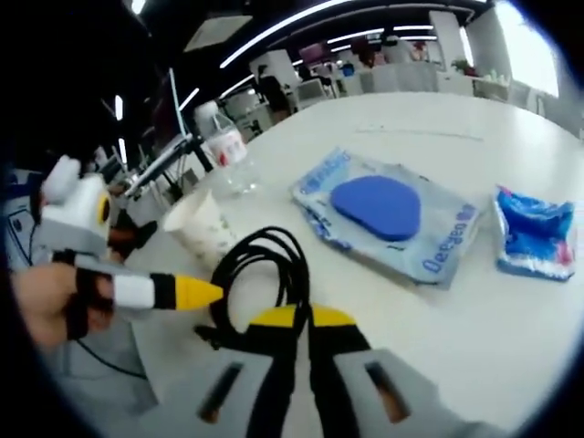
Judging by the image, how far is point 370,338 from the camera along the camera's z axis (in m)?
0.11

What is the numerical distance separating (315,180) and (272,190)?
91mm

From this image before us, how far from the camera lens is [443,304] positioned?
0.325 feet

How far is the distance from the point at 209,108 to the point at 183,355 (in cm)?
34.4

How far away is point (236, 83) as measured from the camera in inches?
169.24

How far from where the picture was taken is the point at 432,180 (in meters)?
0.19

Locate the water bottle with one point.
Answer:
(224, 144)

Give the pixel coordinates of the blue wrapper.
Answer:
[534, 234]

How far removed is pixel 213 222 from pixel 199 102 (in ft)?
20.01

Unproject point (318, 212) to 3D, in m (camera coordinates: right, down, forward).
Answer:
(0.020, -0.011, 0.211)

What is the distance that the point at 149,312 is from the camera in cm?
19.5

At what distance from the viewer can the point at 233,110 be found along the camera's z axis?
453.4 centimetres

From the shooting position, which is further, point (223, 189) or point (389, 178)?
point (223, 189)

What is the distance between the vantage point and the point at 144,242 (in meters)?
0.39

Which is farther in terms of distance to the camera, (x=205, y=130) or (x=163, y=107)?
(x=163, y=107)

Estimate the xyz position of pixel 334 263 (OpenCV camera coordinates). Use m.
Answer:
(0.030, 0.037, 0.166)

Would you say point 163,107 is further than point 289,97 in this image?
No

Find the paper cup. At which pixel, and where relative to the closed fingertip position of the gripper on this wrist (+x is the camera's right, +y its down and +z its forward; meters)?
(203, 226), offset (-0.104, -0.050, 0.040)

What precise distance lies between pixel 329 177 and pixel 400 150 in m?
0.14

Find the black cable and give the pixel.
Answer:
[261, 274]

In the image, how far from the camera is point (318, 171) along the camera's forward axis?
249 mm
